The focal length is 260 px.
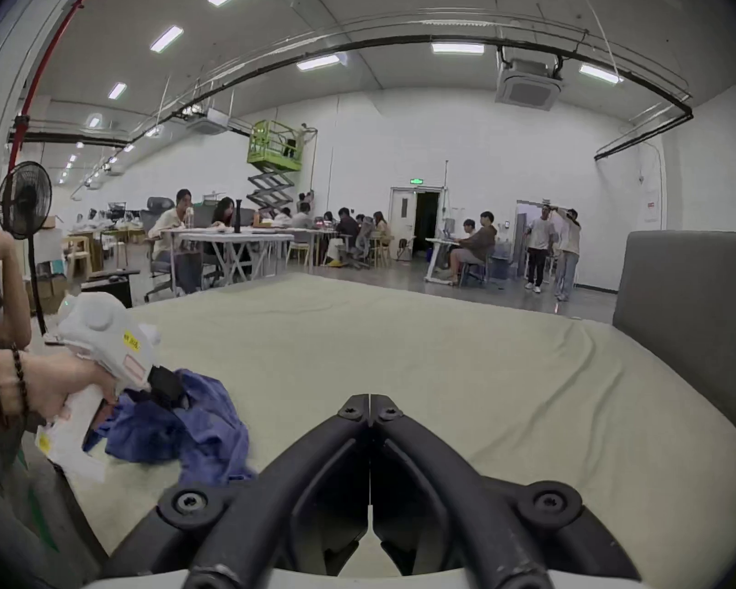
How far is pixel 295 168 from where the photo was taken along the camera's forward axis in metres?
7.030

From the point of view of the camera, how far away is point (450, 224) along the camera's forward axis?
6.331 metres

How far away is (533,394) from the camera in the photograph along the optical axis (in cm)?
47.3

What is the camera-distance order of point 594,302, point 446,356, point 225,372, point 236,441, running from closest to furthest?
point 236,441
point 225,372
point 446,356
point 594,302

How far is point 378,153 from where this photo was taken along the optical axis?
262.50 inches

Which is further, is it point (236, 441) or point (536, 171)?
point (536, 171)

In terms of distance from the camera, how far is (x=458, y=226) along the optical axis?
643.6 cm

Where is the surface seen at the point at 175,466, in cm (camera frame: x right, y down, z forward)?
(-25.8, 23.7, 23.7)

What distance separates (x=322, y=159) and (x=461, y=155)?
162.50 inches

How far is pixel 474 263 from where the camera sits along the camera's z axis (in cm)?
401.6

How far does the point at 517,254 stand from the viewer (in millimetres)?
6060

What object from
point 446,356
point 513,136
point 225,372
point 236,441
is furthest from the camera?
point 513,136

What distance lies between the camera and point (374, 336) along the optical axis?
754 millimetres

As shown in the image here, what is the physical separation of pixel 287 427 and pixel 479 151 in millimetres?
7391

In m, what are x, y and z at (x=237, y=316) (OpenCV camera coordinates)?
(-0.434, 0.077, 0.793)

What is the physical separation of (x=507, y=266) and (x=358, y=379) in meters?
5.906

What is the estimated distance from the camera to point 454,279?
4180mm

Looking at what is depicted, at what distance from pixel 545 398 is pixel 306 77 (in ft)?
27.581

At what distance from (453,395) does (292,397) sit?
0.313m

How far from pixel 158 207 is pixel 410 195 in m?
5.987

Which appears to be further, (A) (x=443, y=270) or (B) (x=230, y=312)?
(A) (x=443, y=270)

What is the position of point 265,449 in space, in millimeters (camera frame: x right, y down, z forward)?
(-147, 224, 315)
